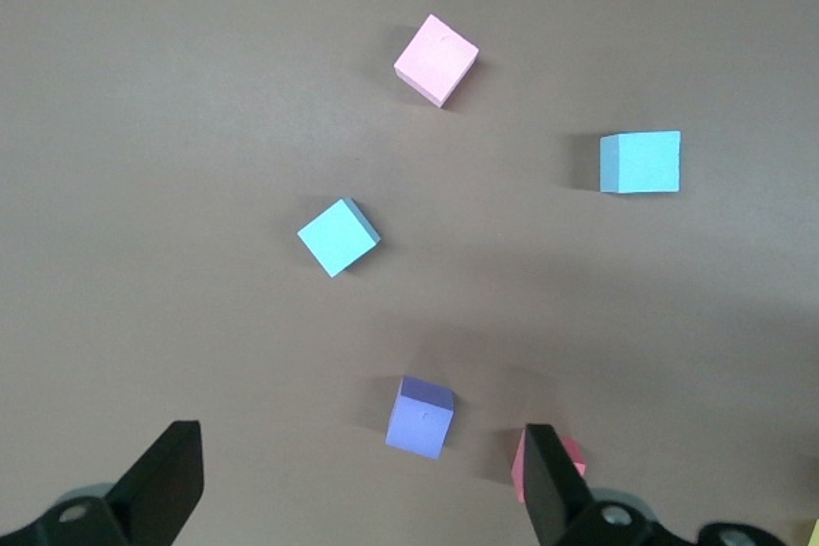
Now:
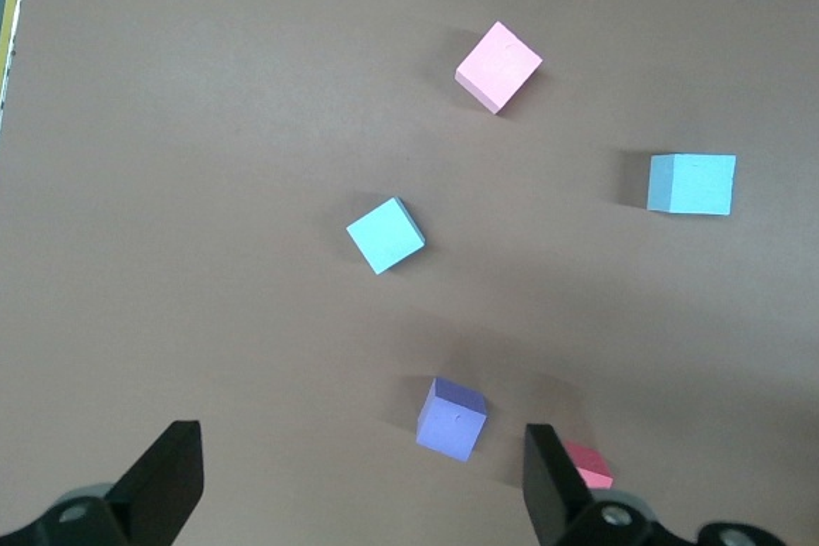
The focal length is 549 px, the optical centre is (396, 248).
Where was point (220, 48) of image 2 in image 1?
[162, 63]
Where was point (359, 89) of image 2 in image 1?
[302, 93]
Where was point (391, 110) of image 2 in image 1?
[336, 112]
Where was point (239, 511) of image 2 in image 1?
[218, 525]
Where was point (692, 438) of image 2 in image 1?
[665, 418]
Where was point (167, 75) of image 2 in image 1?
[111, 93]
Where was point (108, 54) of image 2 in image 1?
[50, 77]
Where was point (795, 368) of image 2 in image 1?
[762, 340]
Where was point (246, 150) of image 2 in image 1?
[195, 162]
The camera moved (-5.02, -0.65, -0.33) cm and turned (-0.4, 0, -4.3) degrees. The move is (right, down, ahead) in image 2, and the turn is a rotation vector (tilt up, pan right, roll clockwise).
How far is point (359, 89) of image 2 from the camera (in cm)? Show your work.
Match in image 1: (302, 93)
Lens distortion: small
With the camera's turn undone = (302, 93) rotated by (0.4, 0, 4.3) degrees = (314, 82)
Shift in x = 314 - 359 = -45 px
Pixels from centre = 314 - 396 = -82 px
Depth = (focal length × move right - pixels from centre × move ahead) / shift = (549 × (-5.02) - (-82) × (-0.33)) / (-45) = (-2755.98 - 27.06) / (-45) = -2783.04 / (-45) = 61.8 cm
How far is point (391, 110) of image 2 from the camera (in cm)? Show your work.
Match in image 1: (336, 112)
Lens distortion: small
With the camera's turn undone = (336, 112) rotated by (0.4, 0, 4.3) degrees = (346, 104)
Shift in x = 346 - 391 = -45 px
Pixels from centre = 346 - 396 = -50 px
Depth = (focal length × move right - pixels from centre × move ahead) / shift = (549 × (-5.02) - (-50) × (-0.33)) / (-45) = (-2755.98 - 16.5) / (-45) = -2772.48 / (-45) = 61.6 cm
